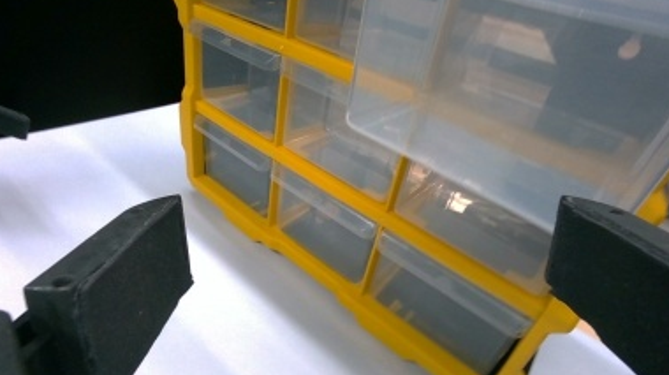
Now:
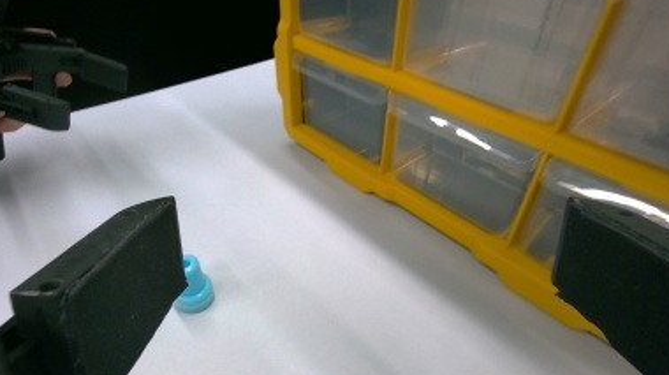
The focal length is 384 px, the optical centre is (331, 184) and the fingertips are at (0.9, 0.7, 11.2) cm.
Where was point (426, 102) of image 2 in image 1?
[300, 175]
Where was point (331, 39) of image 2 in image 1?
[228, 110]
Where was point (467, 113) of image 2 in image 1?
[328, 187]
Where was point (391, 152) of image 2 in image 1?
[276, 209]
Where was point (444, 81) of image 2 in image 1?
[313, 161]
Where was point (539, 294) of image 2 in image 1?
[383, 332]
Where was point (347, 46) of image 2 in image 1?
[240, 119]
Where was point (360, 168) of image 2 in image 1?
[250, 220]
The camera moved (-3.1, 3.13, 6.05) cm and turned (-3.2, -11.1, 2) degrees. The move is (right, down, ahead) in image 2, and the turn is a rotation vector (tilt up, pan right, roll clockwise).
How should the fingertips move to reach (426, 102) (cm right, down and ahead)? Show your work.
Same point in image 1: (300, 175)
Lens distortion: small
Corrected for the turn = (300, 175) rotated by (3.2, 11.1, -2) degrees = (374, 153)
Disparity in x = 374 − 426 = -52 px
Pixels from centre = 374 − 331 = 43 px
Depth = (focal length × move right − pixels from centre × move ahead) / disparity = (384 × (-3.1) − 43 × 6.05) / (-52) = (-1190.4 − 260.15) / (-52) = -1450.55 / (-52) = 27.9 cm
Right of the camera = (x − centre x) × depth / focal length = (426 − 331) × 27.9 / 384 = 6.9 cm
Down from the camera = (y − centre y) × depth / focal length = (102 − 184) × 27.9 / 384 = -6.0 cm
Offset = (right, down, depth) − fingertips = (6.9, -6.0, 27.9) − (0.9, 0.7, 11.2) = (6.0, -6.7, 16.7) cm
Would the fingertips close on that exact spot? no
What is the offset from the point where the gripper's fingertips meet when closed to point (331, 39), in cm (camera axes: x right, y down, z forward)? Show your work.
Same point in image 1: (228, 110)
Lens distortion: small
Corrected for the turn = (228, 110) rotated by (3.2, 11.1, -2) degrees = (301, 93)
Disparity in y = 93 − 39 = 54 px
Pixels from centre = 93 − 184 = -91 px
Depth = (focal length × move down − pixels from centre × move ahead) / disparity = (384 × 3.13 − (-91) × 6.05) / 54 = (1201.92 − (-550.55)) / 54 = 1752.47 / 54 = 32.5 cm
Right of the camera = (x − centre x) × depth / focal length = (331 − 331) × 32.5 / 384 = 0.0 cm
Down from the camera = (y − centre y) × depth / focal length = (39 − 184) × 32.5 / 384 = -12.3 cm
Offset = (right, down, depth) − fingertips = (0.0, -12.3, 32.5) − (0.9, 0.7, 11.2) = (-0.9, -13.0, 21.3) cm
Would the fingertips close on that exact spot? no
